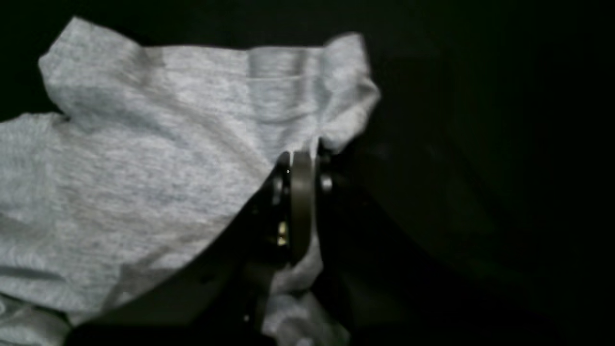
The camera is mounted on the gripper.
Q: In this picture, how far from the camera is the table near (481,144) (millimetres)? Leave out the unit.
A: 133
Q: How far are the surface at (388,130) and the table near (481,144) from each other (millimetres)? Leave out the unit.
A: 47
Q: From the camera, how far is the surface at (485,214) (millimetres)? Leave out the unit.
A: 132
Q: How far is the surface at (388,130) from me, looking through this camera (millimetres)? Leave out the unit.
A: 135
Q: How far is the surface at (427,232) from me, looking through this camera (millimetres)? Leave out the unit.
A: 134
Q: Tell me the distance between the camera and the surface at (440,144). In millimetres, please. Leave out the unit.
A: 134
